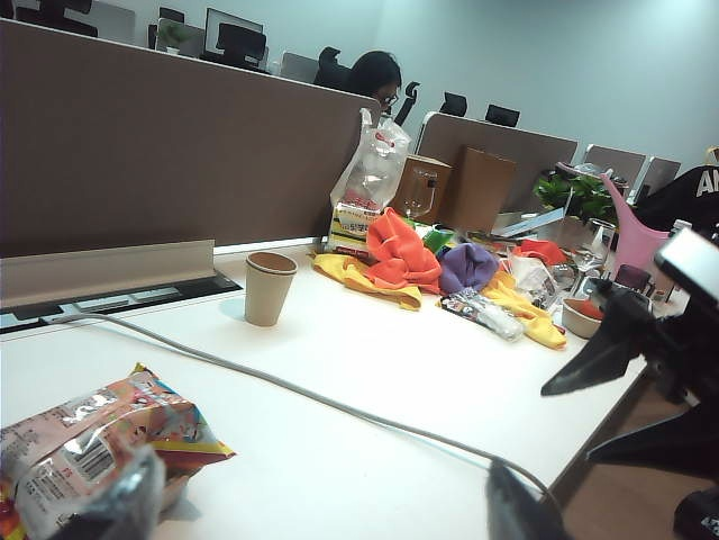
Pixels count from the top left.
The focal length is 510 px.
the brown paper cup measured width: 62 millimeters
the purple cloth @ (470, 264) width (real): 123 millimeters
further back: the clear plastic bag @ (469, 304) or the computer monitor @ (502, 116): The computer monitor
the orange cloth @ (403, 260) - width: 129 millimeters
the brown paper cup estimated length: 112 millimeters
